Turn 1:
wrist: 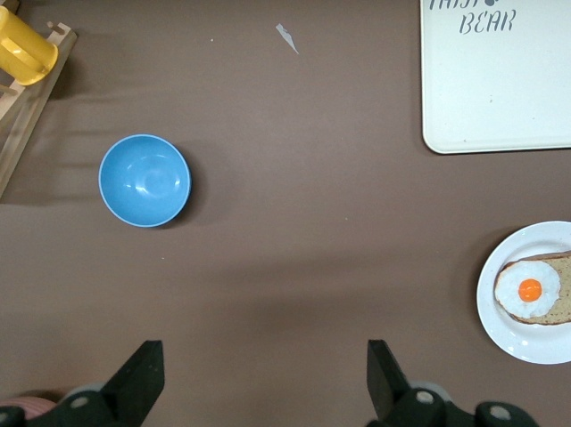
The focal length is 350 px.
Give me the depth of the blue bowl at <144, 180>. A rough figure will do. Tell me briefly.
Maybe 540 millimeters.
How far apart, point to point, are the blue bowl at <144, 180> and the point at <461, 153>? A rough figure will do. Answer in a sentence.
My estimate is 495 millimeters.
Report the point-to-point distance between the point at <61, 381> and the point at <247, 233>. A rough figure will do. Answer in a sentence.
They're about 415 millimeters apart.
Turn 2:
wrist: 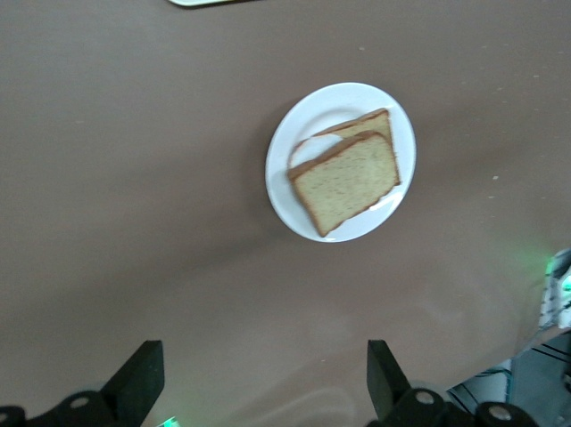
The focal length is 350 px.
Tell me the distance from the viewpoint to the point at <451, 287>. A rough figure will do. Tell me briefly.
About 673 millimeters from the camera.
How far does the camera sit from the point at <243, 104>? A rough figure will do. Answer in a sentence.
It's about 437 millimeters away.
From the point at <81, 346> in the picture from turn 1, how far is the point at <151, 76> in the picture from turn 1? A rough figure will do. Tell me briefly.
462 millimeters or so.
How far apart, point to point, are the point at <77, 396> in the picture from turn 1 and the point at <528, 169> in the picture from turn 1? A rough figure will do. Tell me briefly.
Looks like 625 millimeters.
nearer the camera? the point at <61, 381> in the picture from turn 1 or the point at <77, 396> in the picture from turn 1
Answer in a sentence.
The point at <77, 396> in the picture from turn 1 is nearer the lens.
